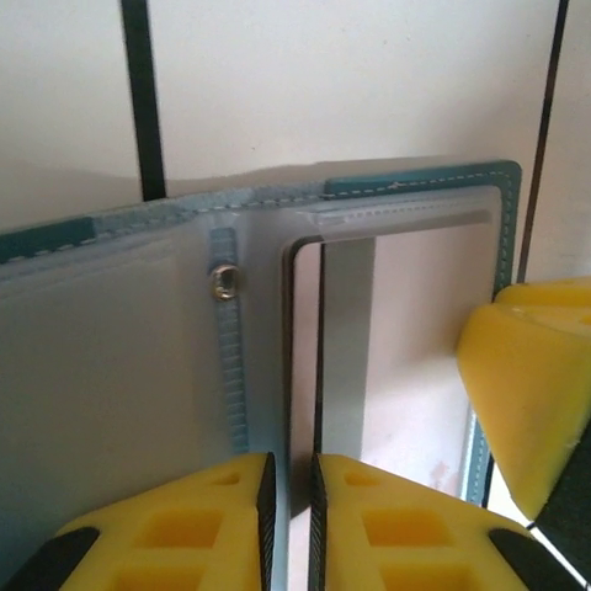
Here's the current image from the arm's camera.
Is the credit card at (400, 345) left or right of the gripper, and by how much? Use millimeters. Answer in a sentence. The left/right gap between the gripper fingers and the credit card at (400, 345) measures 22 mm to the right.
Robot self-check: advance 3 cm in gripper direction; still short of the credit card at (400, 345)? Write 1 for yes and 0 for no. 0
